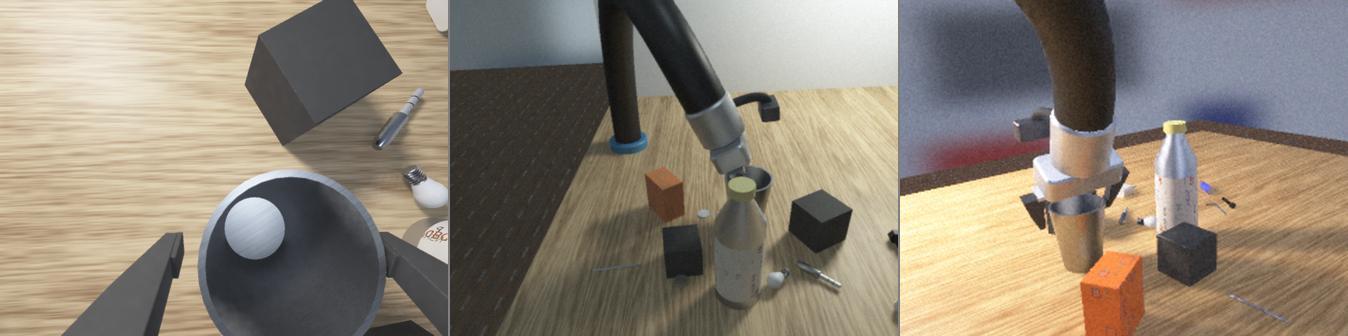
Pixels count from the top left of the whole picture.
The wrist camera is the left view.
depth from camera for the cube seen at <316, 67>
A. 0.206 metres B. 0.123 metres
B
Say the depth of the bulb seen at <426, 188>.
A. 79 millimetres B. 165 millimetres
B
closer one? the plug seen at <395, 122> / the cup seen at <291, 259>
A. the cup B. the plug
A
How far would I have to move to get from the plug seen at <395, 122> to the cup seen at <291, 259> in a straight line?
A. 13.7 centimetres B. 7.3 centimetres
A
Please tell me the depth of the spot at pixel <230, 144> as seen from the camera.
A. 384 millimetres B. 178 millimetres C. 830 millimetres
B
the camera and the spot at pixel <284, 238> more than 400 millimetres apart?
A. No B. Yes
A
